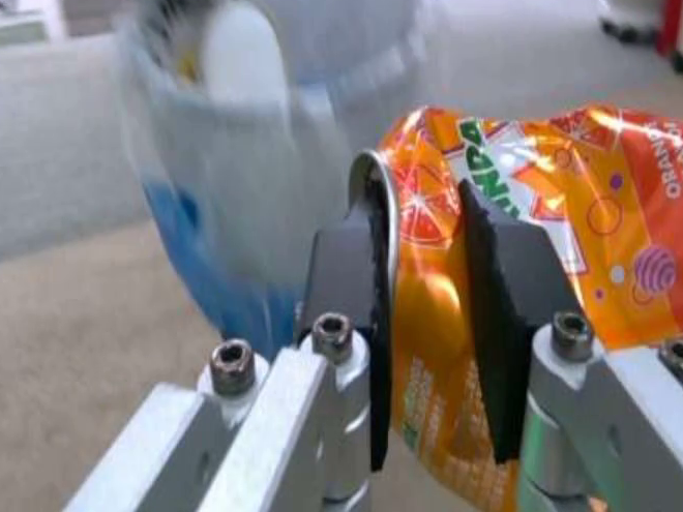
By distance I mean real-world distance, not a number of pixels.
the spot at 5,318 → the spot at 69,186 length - 0.46 m
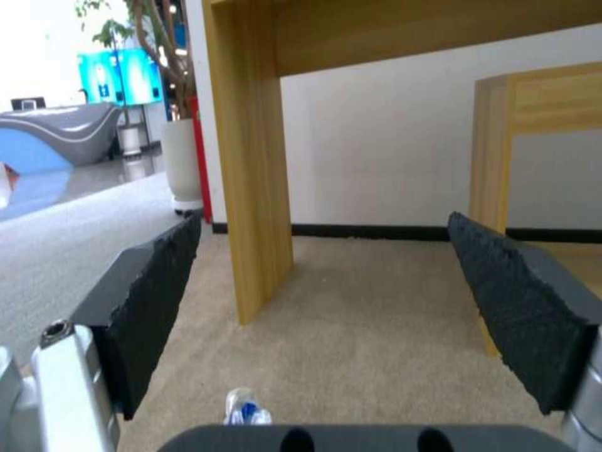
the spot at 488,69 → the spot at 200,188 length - 1.63 m
